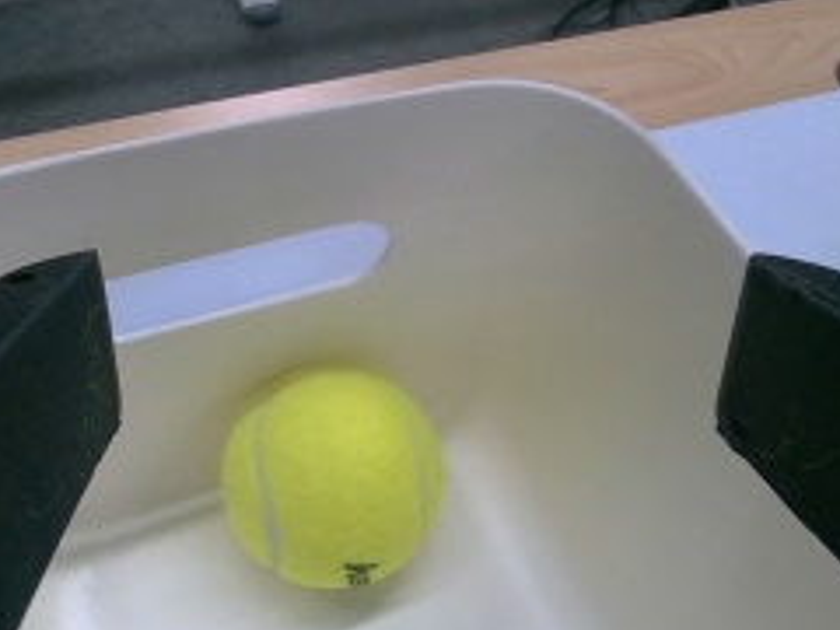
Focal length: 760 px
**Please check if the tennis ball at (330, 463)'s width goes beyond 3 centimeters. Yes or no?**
yes

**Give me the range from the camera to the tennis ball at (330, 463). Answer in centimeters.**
20 centimeters

